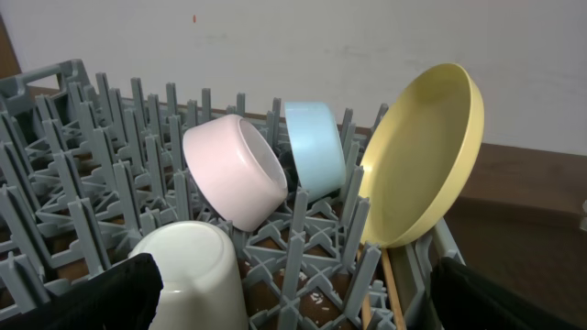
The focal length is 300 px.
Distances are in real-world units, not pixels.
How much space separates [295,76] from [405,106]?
290 mm

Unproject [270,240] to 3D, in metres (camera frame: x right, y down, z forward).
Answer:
(-0.027, 0.079, 0.313)

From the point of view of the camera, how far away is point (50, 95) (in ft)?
1.351

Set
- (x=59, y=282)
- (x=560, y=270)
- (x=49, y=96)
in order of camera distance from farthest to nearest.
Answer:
(x=49, y=96)
(x=560, y=270)
(x=59, y=282)

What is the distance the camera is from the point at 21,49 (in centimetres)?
56.5

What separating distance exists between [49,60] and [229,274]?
65.7 centimetres

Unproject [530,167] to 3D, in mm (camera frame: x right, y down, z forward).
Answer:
(446, 3, 560)

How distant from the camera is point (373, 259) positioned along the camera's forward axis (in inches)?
8.15

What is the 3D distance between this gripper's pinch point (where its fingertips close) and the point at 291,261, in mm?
124

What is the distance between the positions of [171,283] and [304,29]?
19.53 inches

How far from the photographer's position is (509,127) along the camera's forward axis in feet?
2.020

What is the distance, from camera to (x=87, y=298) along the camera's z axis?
0.066m

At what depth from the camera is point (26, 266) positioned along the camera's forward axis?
17.0 centimetres

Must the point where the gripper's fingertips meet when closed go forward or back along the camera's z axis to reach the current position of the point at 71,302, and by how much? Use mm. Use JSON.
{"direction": "back", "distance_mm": 32}

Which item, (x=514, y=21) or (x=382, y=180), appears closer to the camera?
(x=382, y=180)

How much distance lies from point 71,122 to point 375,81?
0.515 metres

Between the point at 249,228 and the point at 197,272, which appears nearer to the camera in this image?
the point at 197,272

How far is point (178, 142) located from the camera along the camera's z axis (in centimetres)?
36.4

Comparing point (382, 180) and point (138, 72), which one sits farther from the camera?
point (138, 72)

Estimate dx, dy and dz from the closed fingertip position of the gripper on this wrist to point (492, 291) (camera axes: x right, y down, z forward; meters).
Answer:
(0.048, -0.004, -0.025)

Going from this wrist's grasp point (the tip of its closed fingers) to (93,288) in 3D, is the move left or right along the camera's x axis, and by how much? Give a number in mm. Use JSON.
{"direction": "left", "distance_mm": 47}

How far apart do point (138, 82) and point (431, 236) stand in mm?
419

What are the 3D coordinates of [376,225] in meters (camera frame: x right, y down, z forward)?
(0.083, 0.063, 0.308)

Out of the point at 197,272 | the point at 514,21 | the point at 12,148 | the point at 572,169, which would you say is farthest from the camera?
the point at 572,169

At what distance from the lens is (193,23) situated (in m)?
0.532

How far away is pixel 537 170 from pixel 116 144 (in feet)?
2.379

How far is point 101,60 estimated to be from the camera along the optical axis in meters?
0.570
